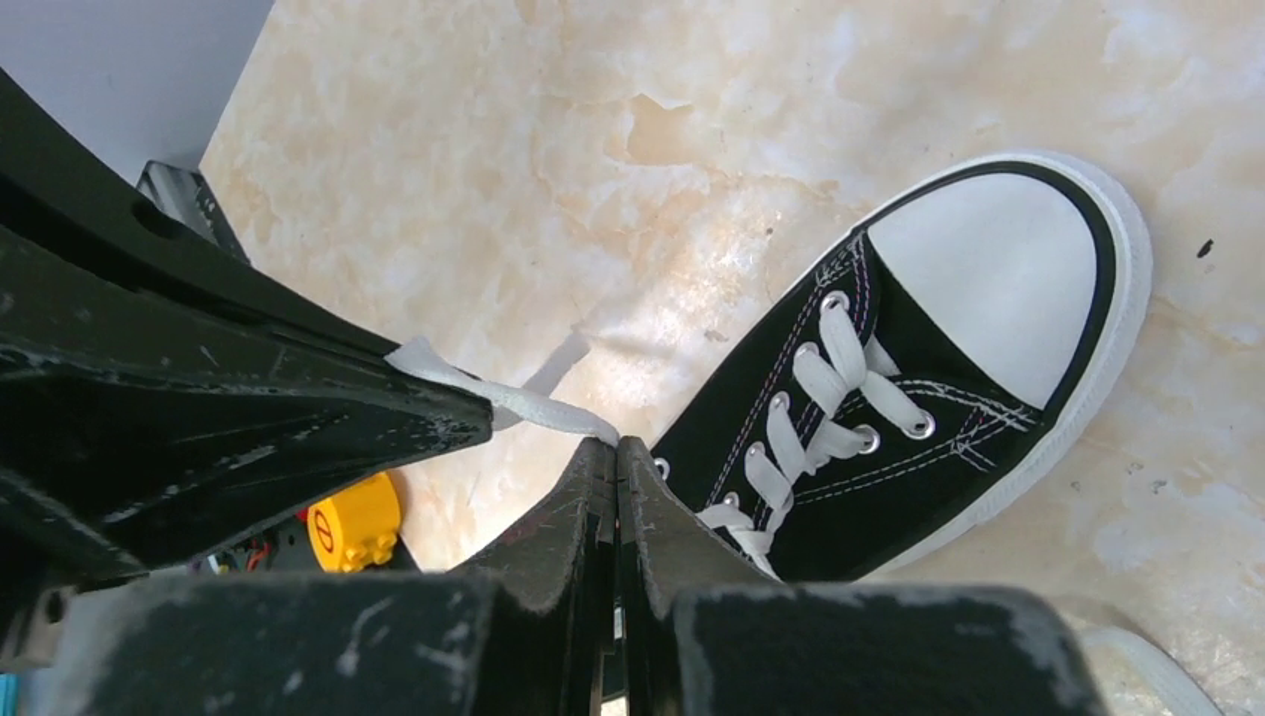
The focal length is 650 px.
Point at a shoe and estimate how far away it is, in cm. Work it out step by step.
Pixel: (907, 391)
Endpoints: (818, 261), (1037, 480)
Apparent size = √((1037 - 818)² + (480 - 261)²) = 310 px
Real size ≈ 8.7 cm
Distance from the camera = focal length × real size / apparent size = 650 × 8.7 / 310 = 18.2 cm
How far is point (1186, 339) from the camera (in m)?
0.18
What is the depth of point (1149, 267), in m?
0.16
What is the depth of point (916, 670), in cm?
3.1
